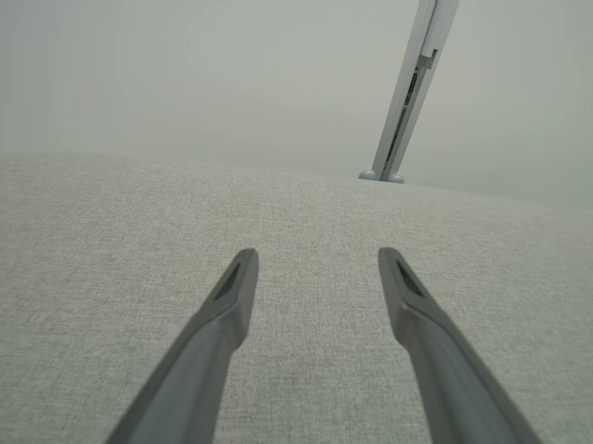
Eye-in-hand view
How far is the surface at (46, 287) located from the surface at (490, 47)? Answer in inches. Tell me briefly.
30.0 inches or so.
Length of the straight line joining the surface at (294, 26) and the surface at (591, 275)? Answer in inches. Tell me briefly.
Close to 23.2 inches.
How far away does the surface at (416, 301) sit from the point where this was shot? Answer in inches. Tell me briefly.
Somewhere near 3.0 inches.
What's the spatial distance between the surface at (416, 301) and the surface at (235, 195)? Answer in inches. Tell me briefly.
Estimated: 9.5 inches.
